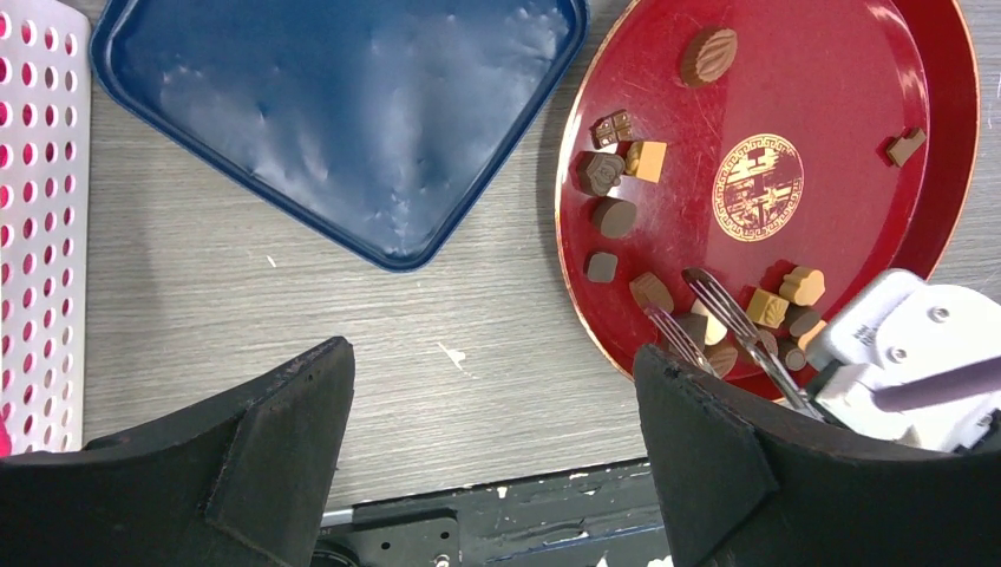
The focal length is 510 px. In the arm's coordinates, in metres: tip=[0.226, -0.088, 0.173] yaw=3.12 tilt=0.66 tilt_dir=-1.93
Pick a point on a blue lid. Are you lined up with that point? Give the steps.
Blue lid: at (359, 105)
Going straight down, the gripper lands at: (428, 252)
Gap right in the image ≈ -0.034 m
Gap up in the image ≈ 0.080 m
Image right, in the arm's axes = (cos(yaw), sin(yaw)) = (cos(3.12), sin(3.12)) = (-1.000, 0.022)
Image up, in the arm's axes = (-sin(yaw), cos(yaw)) = (-0.022, -1.000)
Move = gap right · image right + gap up · image up = -0.034 · (-1.000, 0.022) + 0.080 · (-0.022, -1.000) = (0.032, -0.081) m
New position = tip + move = (0.226, -0.088) + (0.032, -0.081) = (0.258, -0.169) m
Distance to move = √(0.032² + (-0.081)²) = 0.087 m
Lined up (within 0.02 m)? 0.087 ≥ 0.02, so no
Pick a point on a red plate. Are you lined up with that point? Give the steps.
Red plate: at (852, 71)
Going straight down, the gripper lands at: (428, 252)
Gap right in the image ≈ 0.282 m
Gap up in the image ≈ 0.108 m
Image right, in the arm's axes = (cos(yaw), sin(yaw)) = (cos(3.12), sin(3.12)) = (-1.000, 0.022)
Image up, in the arm's axes = (-sin(yaw), cos(yaw)) = (-0.022, -1.000)
Move = gap right · image right + gap up · image up = 0.282 · (-1.000, 0.022) + 0.108 · (-0.022, -1.000) = (-0.284, -0.102) m
New position = tip + move = (0.226, -0.088) + (-0.284, -0.102) = (-0.058, -0.190) m
Distance to move = √((-0.284)² + (-0.102)²) = 0.302 m
Lined up (within 0.02 m)? 0.302 ≥ 0.02, so no
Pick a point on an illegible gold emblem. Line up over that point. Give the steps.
Illegible gold emblem: at (759, 177)
Going straight down, the gripper lands at: (428, 252)
Gap right in the image ≈ 0.220 m
Gap up in the image ≈ 0.040 m
Image right, in the arm's axes = (cos(yaw), sin(yaw)) = (cos(3.12), sin(3.12)) = (-1.000, 0.022)
Image up, in the arm's axes = (-sin(yaw), cos(yaw)) = (-0.022, -1.000)
Move = gap right · image right + gap up · image up = 0.220 · (-1.000, 0.022) + 0.040 · (-0.022, -1.000) = (-0.221, -0.035) m
New position = tip + move = (0.226, -0.088) + (-0.221, -0.035) = (0.005, -0.123) m
Distance to move = √((-0.221)² + (-0.035)²) = 0.224 m
Already lined up (within 0.02 m)? 0.224 ≥ 0.02, so no
